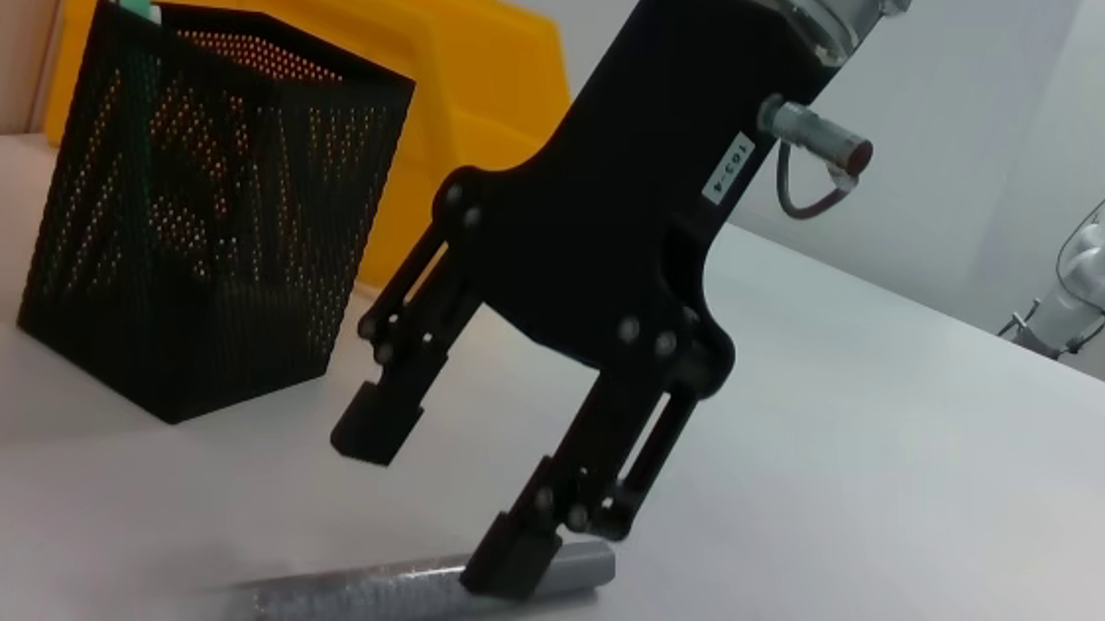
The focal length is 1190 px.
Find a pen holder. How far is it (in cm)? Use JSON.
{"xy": [229, 144], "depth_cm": 34.4}
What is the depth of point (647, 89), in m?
0.28
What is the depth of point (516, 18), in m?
0.60
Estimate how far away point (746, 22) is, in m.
0.28
